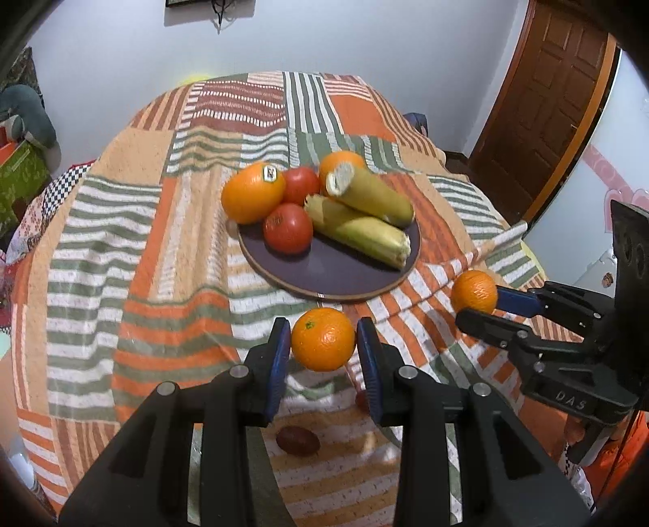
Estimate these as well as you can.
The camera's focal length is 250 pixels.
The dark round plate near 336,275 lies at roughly 228 millimetres from the camera.
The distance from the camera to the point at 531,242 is 1008 millimetres.
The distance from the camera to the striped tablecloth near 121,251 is 200 millimetres.
